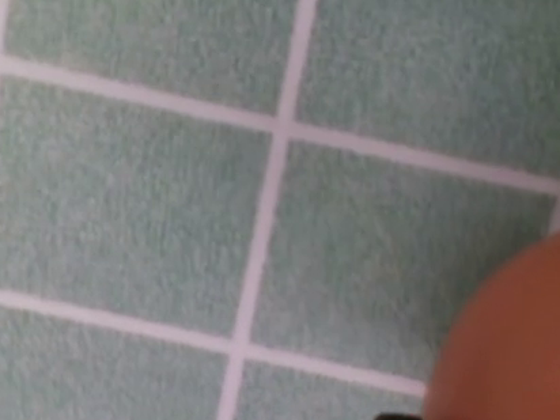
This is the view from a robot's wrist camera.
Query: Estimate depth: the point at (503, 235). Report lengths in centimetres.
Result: I'd say 13.7 cm.
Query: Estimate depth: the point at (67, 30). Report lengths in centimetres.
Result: I'd say 13.5 cm.
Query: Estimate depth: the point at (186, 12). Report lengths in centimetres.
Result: I'd say 13.3 cm.
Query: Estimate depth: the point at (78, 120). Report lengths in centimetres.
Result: I'd say 13.8 cm.
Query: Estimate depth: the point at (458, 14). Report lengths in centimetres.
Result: I'd say 13.1 cm.
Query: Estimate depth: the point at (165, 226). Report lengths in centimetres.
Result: I'd say 14.0 cm.
